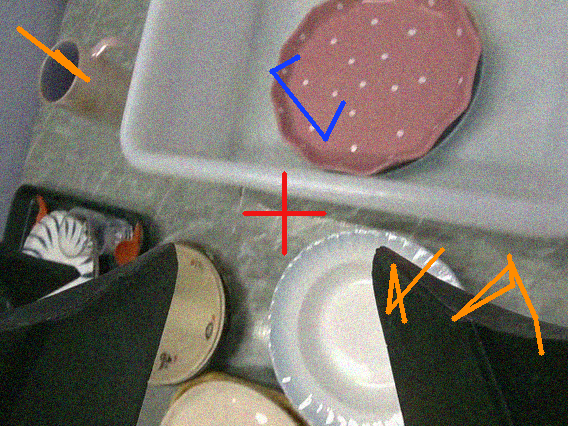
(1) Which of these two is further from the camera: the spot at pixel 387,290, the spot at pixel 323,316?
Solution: The spot at pixel 323,316.
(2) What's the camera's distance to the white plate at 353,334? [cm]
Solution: 34.4 cm.
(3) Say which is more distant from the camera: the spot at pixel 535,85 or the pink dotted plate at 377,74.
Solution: The pink dotted plate at 377,74.
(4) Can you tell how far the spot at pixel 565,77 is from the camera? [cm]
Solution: 29.2 cm.
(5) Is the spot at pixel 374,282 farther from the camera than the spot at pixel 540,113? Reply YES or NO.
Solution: NO.
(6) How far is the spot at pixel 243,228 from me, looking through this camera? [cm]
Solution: 43.0 cm.
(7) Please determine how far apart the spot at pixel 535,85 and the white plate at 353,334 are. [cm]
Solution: 26.6 cm.
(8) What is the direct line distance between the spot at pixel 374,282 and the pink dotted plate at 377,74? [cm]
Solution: 26.7 cm.
